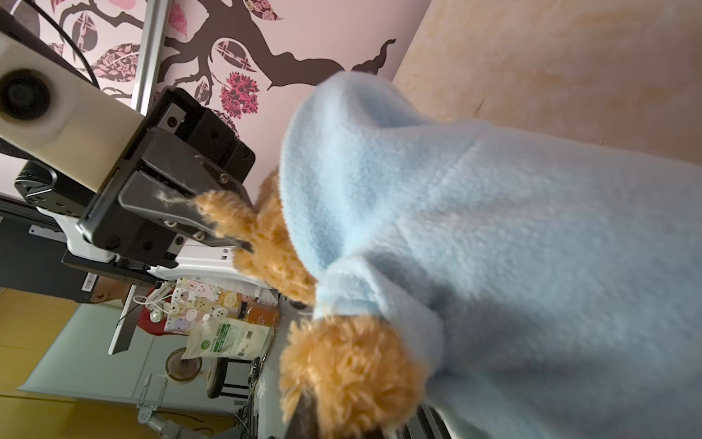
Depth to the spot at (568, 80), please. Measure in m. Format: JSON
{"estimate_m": 0.287}
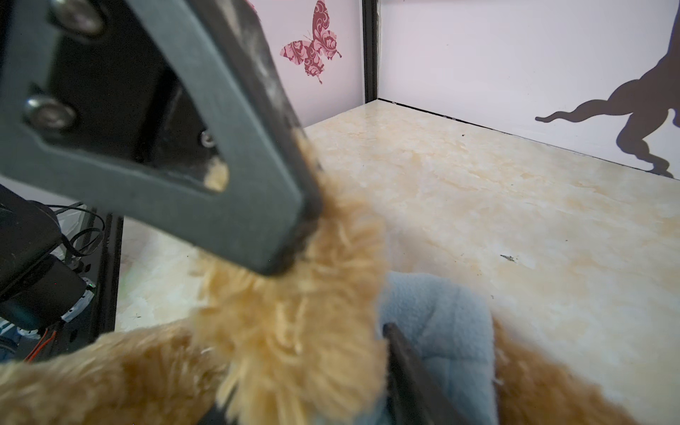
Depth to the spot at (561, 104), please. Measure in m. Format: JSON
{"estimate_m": 0.439}
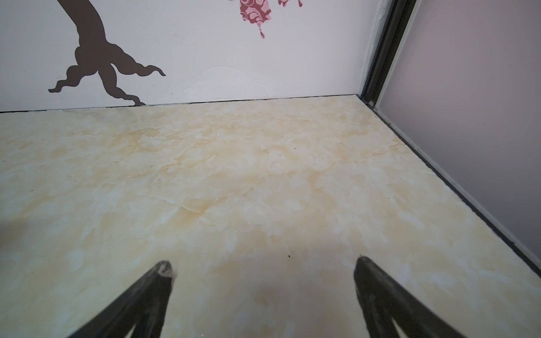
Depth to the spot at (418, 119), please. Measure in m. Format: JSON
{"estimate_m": 0.364}
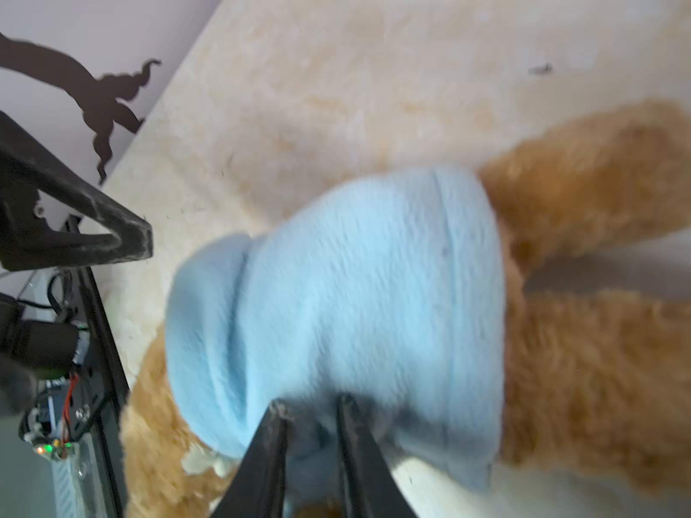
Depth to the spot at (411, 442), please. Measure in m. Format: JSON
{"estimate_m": 0.093}
